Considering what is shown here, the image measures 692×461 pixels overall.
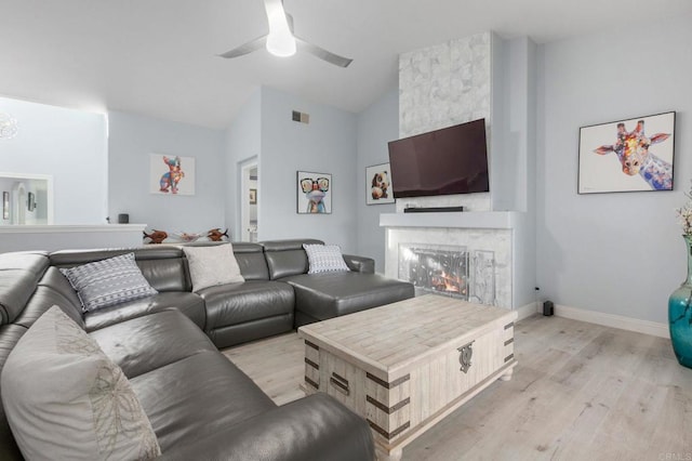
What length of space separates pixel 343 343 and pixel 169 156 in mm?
5311

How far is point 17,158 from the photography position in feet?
17.2

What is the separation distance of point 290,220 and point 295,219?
0.32 ft

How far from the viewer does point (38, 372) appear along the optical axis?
0.64 meters

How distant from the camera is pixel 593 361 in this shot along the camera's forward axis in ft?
7.95

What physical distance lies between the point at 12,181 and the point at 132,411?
733 cm

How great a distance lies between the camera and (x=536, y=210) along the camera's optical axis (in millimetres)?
3738

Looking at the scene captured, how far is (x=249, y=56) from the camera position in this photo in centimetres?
426

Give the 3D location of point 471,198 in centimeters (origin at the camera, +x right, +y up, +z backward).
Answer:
(144, 36, -377)

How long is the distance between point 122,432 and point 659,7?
4.48 m

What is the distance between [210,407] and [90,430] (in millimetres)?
493

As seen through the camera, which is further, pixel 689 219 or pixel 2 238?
pixel 2 238

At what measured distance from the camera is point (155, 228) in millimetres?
5445

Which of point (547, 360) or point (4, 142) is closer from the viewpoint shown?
point (547, 360)

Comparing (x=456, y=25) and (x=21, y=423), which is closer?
(x=21, y=423)

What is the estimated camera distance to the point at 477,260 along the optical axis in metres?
3.60

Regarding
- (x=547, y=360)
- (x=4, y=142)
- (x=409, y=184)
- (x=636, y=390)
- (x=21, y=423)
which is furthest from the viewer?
(x=4, y=142)

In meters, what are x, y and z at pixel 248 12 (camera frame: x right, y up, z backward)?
(-1.04, 2.33, -3.52)

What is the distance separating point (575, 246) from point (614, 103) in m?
1.44

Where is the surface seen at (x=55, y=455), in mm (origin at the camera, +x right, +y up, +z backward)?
(-517, -399, -586)

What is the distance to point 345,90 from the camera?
5148mm

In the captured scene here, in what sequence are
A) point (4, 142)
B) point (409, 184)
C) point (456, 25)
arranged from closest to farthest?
point (456, 25) → point (409, 184) → point (4, 142)

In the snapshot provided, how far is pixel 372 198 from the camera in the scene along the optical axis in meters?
5.60
